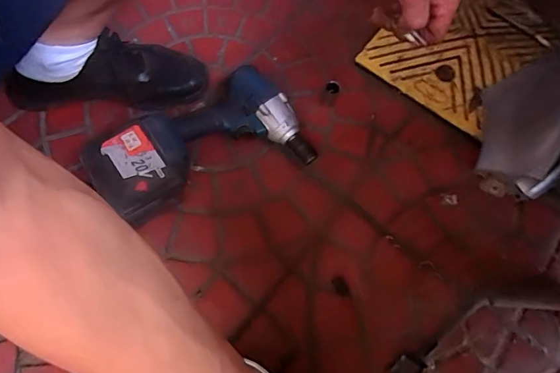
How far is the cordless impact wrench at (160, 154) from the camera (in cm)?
58.0
